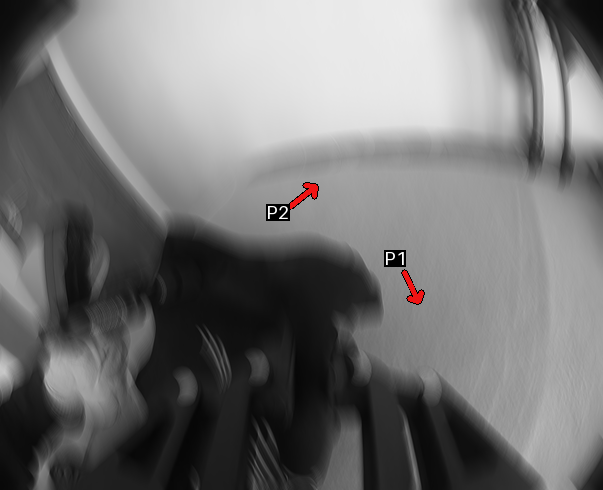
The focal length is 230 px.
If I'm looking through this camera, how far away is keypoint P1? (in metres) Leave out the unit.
0.178

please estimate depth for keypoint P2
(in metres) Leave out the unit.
0.373

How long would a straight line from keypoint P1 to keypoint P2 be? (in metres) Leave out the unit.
0.262

